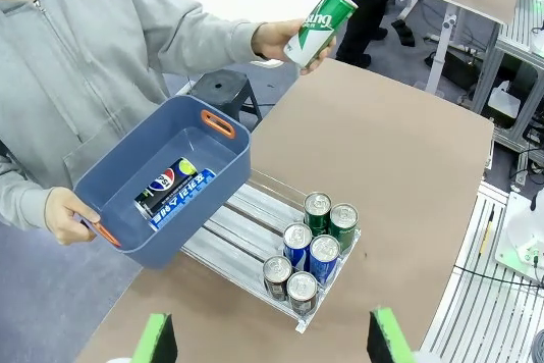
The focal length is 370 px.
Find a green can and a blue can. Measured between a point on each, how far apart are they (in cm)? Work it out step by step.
Green can: pixel (344, 216), depth ≈ 65.1 cm
Blue can: pixel (324, 249), depth ≈ 62.2 cm
Gap in the image plane ≈ 6.9 cm
Depth gap = 65.1 − 62.2 = 2.9 cm
Total distance = √(gap in the image plane² + depth gap²) = √(6.9² + 2.9²) = 7.5 cm
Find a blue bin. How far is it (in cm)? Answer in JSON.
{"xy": [185, 128], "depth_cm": 74.9}
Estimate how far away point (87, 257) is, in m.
1.803
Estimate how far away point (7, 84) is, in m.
0.504
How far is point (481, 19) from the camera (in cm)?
279.6
